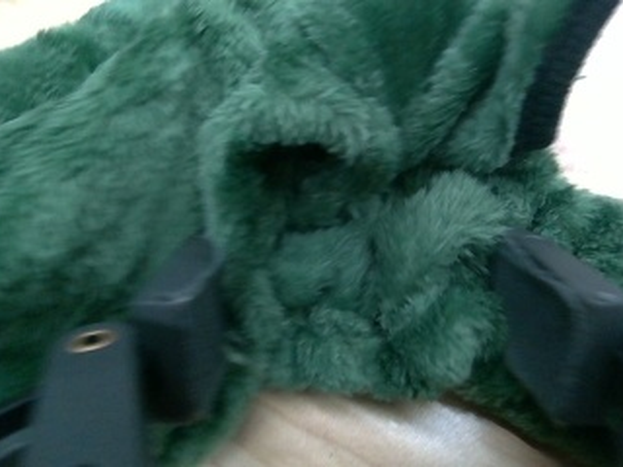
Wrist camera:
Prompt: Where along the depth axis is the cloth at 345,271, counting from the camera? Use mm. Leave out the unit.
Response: 92

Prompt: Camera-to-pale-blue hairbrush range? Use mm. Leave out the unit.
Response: not in frame

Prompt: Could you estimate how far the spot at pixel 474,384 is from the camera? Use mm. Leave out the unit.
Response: 82

